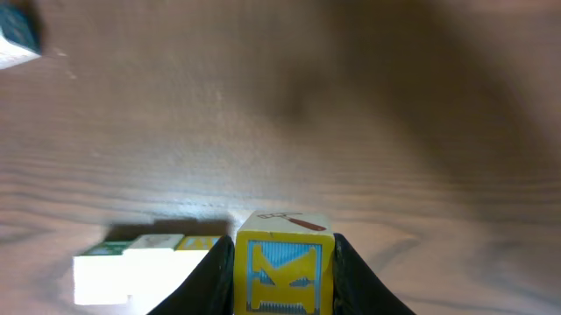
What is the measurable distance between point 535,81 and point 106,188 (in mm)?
333

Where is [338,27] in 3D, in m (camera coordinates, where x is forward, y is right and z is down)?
(0.209, 0.045, -0.095)

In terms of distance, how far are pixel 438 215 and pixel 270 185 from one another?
5.19 inches

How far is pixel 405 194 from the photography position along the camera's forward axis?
0.708 feet

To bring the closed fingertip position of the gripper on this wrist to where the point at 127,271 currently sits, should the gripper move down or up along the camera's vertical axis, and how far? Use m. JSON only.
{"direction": "down", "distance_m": 0.037}

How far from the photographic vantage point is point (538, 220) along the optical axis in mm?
222

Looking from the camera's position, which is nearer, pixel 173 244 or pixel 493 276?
pixel 173 244

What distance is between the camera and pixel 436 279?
0.219 metres

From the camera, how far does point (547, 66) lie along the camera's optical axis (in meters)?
0.219

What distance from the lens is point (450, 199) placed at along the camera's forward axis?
21.8 centimetres

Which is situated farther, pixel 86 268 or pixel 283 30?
pixel 283 30

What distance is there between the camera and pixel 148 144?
204 mm

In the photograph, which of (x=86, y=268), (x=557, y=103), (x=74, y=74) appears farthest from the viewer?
(x=557, y=103)

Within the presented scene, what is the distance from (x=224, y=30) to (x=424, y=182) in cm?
18.8

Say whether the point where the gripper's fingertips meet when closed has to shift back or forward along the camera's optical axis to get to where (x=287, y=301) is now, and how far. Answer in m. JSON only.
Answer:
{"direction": "back", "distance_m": 0.017}

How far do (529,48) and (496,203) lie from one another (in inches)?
4.82

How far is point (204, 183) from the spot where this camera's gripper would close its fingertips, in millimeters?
125

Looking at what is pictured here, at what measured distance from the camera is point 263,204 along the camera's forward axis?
0.210 m

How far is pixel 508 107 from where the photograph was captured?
0.218 m

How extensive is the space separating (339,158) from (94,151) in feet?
0.584

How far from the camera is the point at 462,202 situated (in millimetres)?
218

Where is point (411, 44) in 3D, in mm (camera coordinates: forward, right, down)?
(213, 101, -84)

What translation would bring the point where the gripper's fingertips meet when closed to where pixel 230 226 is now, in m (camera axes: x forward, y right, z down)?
(0.115, -0.034, 0.017)

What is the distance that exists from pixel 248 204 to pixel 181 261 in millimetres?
59

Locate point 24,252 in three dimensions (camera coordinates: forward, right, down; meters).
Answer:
(0.202, -0.182, 0.069)

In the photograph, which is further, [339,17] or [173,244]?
[339,17]

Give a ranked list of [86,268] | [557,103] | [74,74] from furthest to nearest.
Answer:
[557,103] > [74,74] > [86,268]
